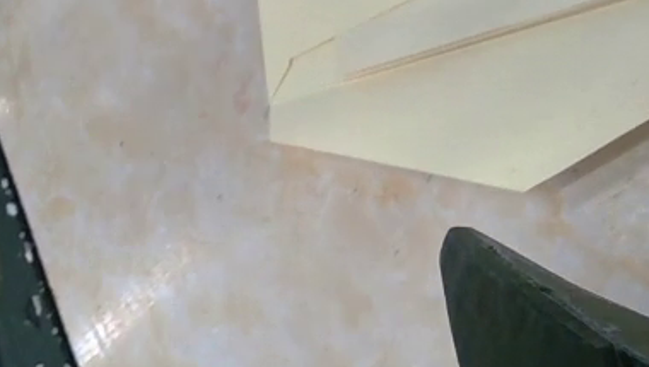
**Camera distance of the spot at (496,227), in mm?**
Roughly 267 millimeters

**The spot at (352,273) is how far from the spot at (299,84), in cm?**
Roughly 8.3 centimeters

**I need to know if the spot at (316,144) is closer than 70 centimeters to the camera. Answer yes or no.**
Yes

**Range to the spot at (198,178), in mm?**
Roughly 349 millimeters

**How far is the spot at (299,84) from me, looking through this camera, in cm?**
Roughly 31.7 centimeters

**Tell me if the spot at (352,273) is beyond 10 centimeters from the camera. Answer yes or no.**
Yes

